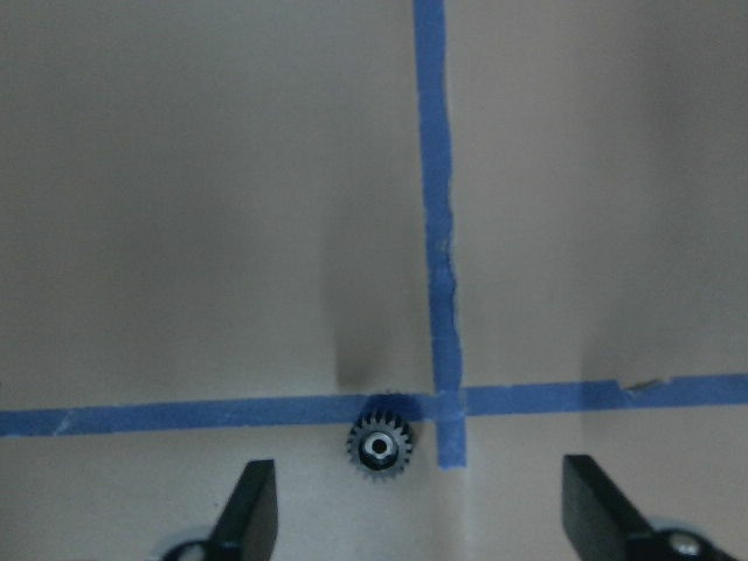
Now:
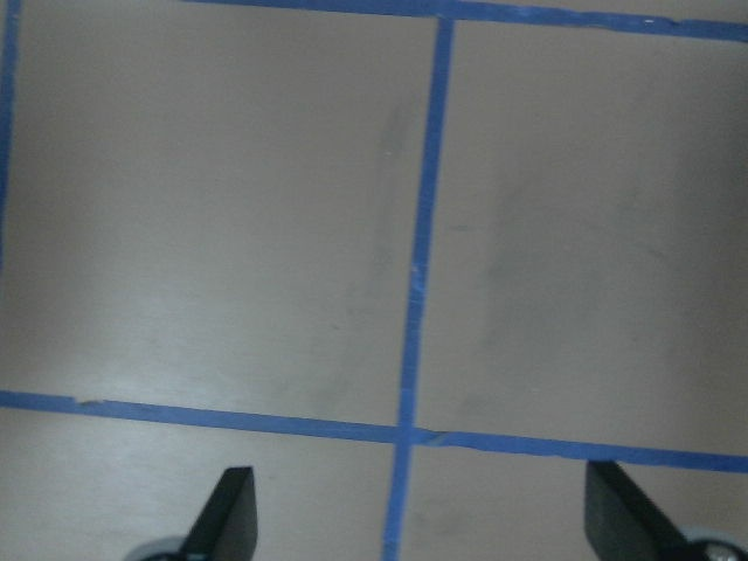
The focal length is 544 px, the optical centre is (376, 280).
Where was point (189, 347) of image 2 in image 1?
out of view
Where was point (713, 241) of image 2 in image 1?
out of view
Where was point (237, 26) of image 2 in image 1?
out of view
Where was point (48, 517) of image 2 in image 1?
out of view
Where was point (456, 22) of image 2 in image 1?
out of view
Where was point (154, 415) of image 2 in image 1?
out of view
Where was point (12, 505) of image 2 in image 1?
out of view
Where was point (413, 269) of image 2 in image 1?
out of view
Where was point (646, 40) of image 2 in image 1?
out of view
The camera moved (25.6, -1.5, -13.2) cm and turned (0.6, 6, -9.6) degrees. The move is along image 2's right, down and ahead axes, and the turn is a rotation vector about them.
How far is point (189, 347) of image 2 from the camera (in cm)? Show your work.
Same point in image 1: out of view, so can't triangulate
Depth by eye: about 31.4 cm
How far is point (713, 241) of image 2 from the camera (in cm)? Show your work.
Same point in image 1: out of view, so can't triangulate
Depth by eye: about 30.7 cm
